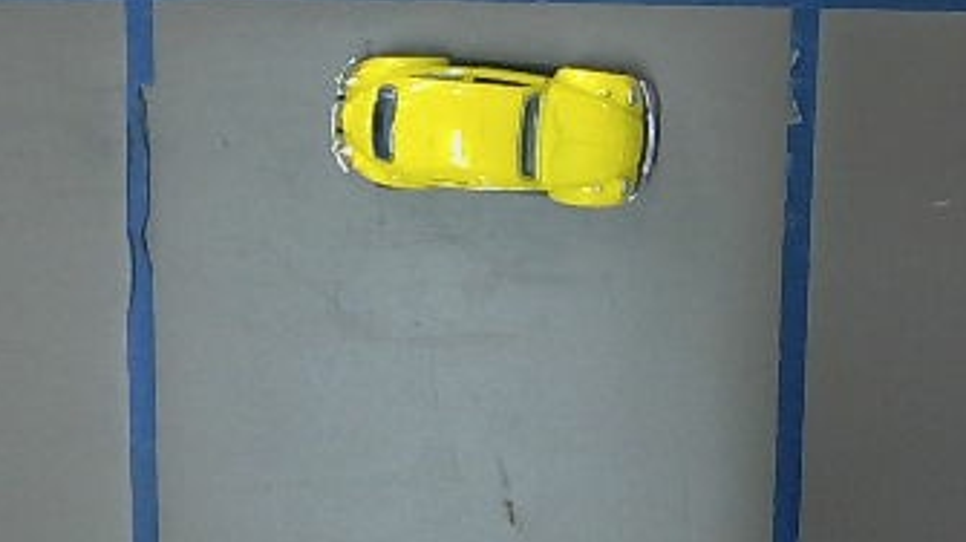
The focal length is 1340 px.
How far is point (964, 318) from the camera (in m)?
0.487
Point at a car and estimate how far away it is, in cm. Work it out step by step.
Location: (494, 125)
Opposite edges: (332, 115), (656, 144)
Size in pixels = √((656 - 332)² + (144 - 115)²) = 325 px
Actual size ≈ 11.4 cm
Depth = focal length · actual size / size in pixels = 1340 · 11.4 / 325 = 47.0 cm
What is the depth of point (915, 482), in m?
0.494
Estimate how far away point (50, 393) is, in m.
0.502
